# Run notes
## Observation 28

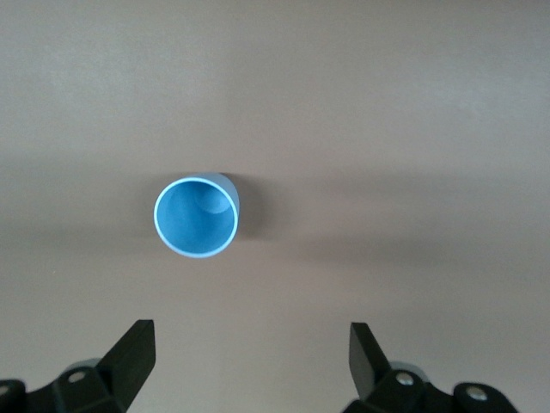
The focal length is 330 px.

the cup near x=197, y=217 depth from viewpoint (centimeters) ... 40
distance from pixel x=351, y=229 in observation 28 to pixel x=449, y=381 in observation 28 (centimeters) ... 29
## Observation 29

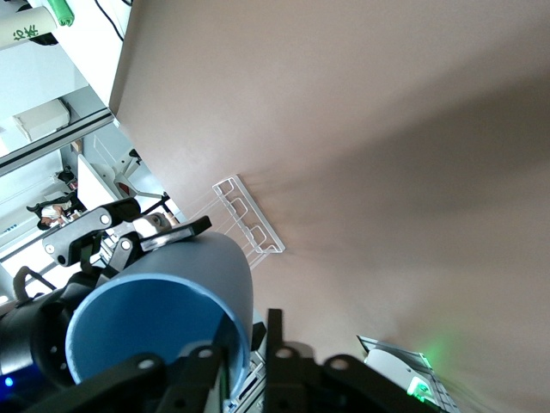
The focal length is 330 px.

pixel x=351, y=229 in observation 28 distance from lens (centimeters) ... 43
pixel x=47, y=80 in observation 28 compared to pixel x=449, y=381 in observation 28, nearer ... pixel x=47, y=80 in observation 28
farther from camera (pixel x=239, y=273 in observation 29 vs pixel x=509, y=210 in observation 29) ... pixel x=509, y=210 in observation 29
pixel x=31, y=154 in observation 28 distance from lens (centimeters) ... 40
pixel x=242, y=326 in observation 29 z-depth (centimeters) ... 14
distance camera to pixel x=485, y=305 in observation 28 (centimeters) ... 46
